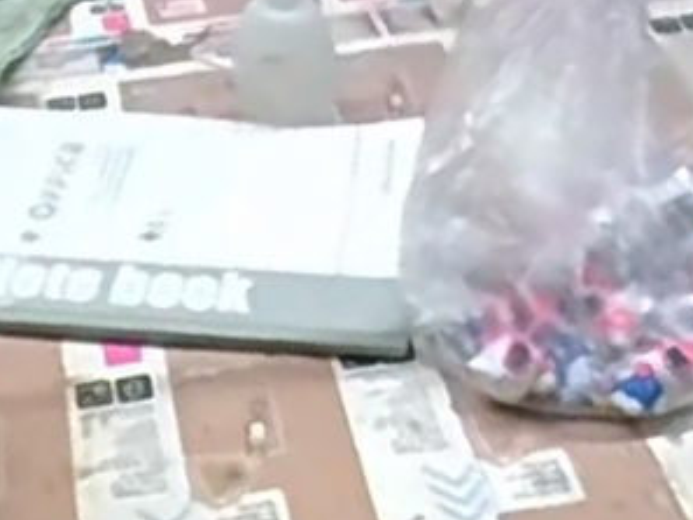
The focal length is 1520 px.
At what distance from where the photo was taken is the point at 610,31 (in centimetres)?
55.4

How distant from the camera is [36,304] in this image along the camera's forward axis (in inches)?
22.02

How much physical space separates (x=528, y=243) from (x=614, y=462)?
0.081 m

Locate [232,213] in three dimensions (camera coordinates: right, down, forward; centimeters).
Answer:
(-4.5, -1.8, 59.9)

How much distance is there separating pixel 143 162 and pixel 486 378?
18.5 cm

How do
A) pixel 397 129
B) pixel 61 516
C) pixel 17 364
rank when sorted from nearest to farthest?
pixel 61 516 < pixel 17 364 < pixel 397 129

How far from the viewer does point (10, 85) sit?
675 mm

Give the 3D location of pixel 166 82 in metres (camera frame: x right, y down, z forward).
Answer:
(-0.081, -0.080, 0.679)

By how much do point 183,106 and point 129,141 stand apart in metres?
0.037

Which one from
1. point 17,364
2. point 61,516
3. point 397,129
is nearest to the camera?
point 61,516

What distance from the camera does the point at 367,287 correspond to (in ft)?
1.827

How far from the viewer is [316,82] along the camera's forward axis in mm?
646

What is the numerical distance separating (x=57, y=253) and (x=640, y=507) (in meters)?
0.233

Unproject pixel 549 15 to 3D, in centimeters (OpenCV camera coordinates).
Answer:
(7.3, -8.8, 55.2)

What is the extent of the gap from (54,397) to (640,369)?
0.660 feet

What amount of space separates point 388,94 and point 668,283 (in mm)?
180

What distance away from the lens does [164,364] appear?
54.5cm

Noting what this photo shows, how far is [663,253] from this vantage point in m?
0.545

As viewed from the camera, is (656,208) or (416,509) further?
(656,208)

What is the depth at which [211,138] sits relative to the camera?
0.640 m

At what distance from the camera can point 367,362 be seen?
54.8 centimetres

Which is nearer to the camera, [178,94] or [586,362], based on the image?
[586,362]
